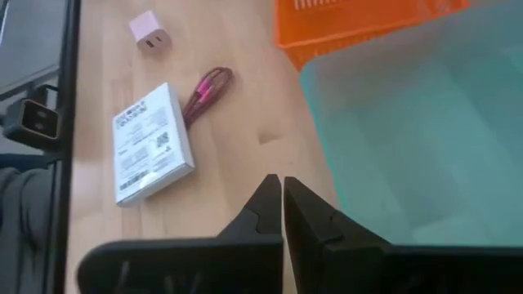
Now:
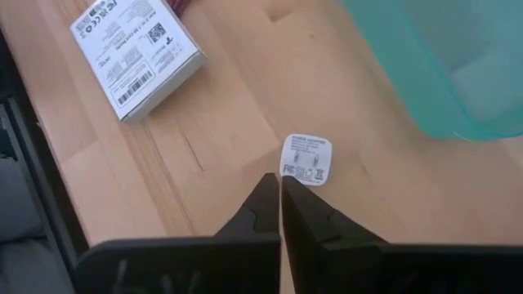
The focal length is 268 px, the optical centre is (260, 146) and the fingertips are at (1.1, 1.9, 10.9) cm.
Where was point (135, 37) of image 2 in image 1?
[148, 139]
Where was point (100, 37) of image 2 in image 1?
[127, 132]
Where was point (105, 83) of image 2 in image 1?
[118, 169]
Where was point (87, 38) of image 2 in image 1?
[119, 130]
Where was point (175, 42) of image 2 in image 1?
[171, 151]
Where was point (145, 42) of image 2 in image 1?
[152, 145]
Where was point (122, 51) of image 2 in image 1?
[136, 148]
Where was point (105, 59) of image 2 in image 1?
[123, 150]
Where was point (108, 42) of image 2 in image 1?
[129, 138]
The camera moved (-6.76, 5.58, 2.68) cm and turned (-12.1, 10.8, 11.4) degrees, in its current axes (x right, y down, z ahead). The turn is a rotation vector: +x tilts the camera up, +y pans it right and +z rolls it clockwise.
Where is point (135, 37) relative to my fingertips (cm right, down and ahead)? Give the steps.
Same point in image 1: (148, 139)
Lens distortion: small
Corrected for the turn = (148, 139) rotated by (12.1, -10.8, -11.4) degrees = (75, 109)
Disparity in y = 109 - 37 = 72 px
Pixels from centre = 109 - 146 = -37 px
Depth = (focal length * move down - pixels from centre * move ahead) / disparity = (268 * 5.58 - (-37) * 2.68) / 72 = (1495.44 - (-99.16)) / 72 = 1594.6 / 72 = 22.1 cm
Right of the camera: about -10.5 cm
Down from the camera: about -9.2 cm
Offset = (right, down, depth) - fingertips = (-10.5, -9.2, 22.1) - (1.1, 1.9, 10.9) = (-11.6, -11.1, 11.2) cm
If I closed now, would that point be between the fingertips? no
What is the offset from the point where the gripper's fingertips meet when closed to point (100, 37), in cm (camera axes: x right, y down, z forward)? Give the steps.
Same point in image 1: (127, 132)
Lens distortion: small
Corrected for the turn = (127, 132) rotated by (12.1, -10.8, -11.4) degrees = (46, 105)
Disparity in y = 105 - 37 = 68 px
Pixels from centre = 105 - 146 = -41 px
Depth = (focal length * move down - pixels from centre * move ahead) / disparity = (268 * 5.58 - (-41) * 2.68) / 68 = (1495.44 - (-109.88)) / 68 = 1605.32 / 68 = 23.6 cm
Right of the camera: about -14.2 cm
Down from the camera: about -9.8 cm
Offset = (right, down, depth) - fingertips = (-14.2, -9.8, 23.6) - (1.1, 1.9, 10.9) = (-15.3, -11.7, 12.7) cm
If I closed now, would that point be between the fingertips? no
